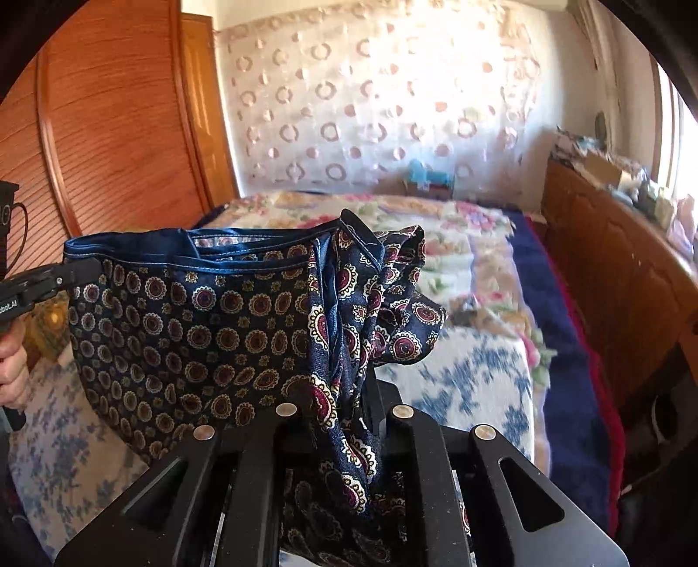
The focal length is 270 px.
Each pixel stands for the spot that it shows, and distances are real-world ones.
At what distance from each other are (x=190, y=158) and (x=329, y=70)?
3.642ft

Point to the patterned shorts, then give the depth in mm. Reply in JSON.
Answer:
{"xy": [196, 332], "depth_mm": 145}

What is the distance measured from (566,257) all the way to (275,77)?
7.434 feet

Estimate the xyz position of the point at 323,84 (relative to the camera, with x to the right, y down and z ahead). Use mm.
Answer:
(-128, -1391, 1435)

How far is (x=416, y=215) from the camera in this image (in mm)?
1044

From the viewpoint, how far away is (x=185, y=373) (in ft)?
0.46

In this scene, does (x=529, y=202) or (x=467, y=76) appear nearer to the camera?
(x=467, y=76)

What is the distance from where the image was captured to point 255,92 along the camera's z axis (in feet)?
5.06

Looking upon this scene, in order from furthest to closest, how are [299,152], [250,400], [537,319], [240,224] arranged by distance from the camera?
[299,152]
[240,224]
[537,319]
[250,400]

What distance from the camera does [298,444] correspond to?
6.9cm

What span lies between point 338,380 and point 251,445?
36 mm

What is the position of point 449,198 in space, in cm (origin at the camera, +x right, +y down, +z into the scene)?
(65.2, -55.5, 148.2)

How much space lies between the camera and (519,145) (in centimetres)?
130.4

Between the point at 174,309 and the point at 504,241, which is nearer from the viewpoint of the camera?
the point at 174,309

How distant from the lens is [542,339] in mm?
513

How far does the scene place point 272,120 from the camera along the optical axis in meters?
1.68

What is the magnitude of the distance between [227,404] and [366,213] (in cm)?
103.6

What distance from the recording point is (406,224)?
1.00 meters
